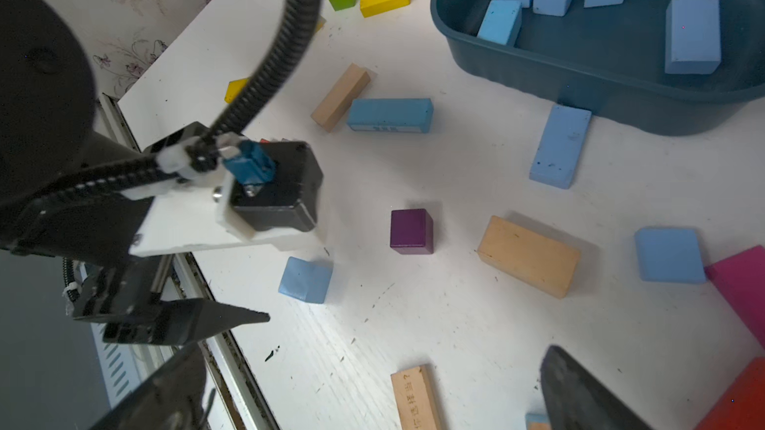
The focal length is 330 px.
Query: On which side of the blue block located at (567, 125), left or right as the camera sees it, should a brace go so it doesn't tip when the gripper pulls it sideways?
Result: Left
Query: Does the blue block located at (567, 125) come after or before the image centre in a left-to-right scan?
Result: After
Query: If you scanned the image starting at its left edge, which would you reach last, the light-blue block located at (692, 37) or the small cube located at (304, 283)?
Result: The light-blue block
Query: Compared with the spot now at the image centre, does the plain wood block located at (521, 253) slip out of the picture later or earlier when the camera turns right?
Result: Later
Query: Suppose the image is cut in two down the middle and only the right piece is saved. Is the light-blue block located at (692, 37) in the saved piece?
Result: Yes
